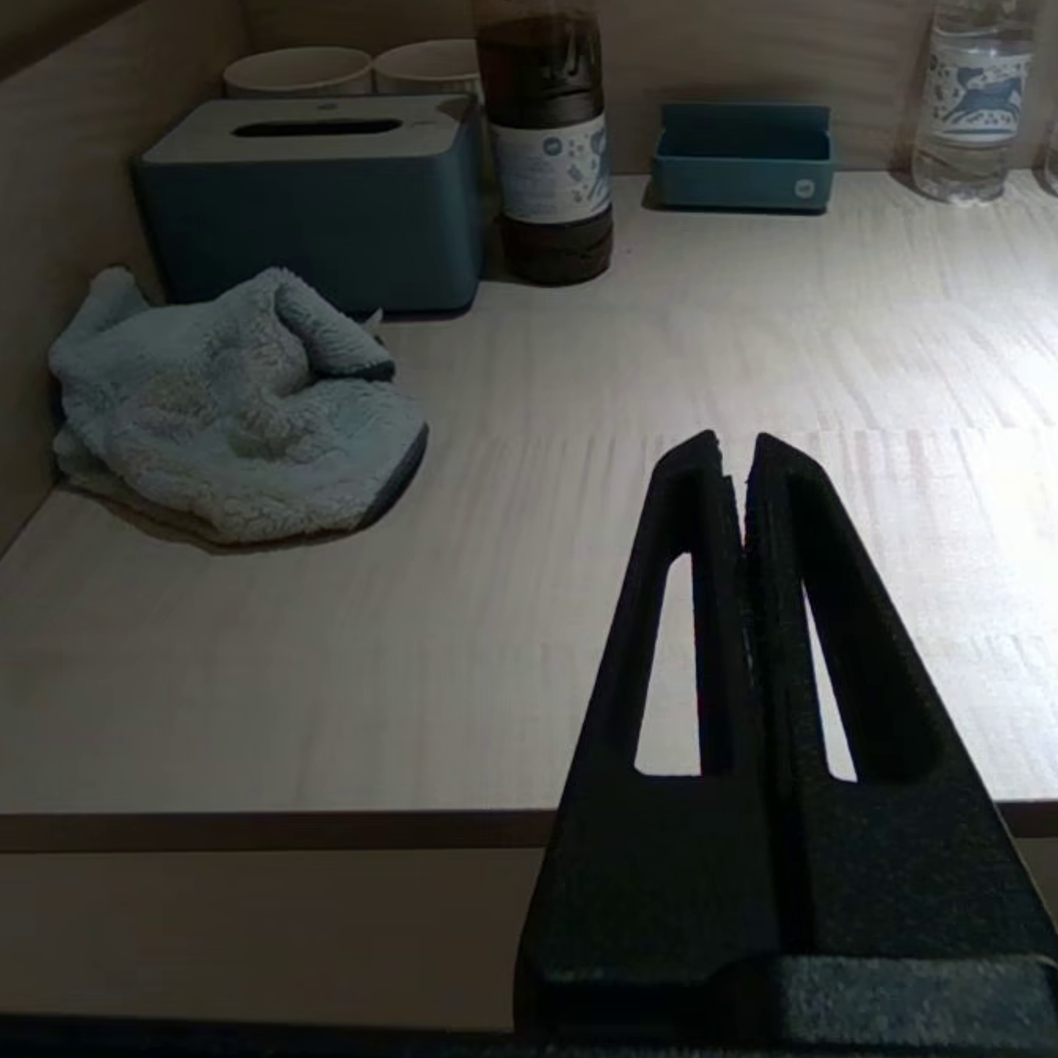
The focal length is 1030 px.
[request] How broad is the white label near (547, 159)?
[reply] 59 millimetres.
[request] In the real world, how wide is the fluffy pale blue-grey cloth?
[reply] 147 millimetres.
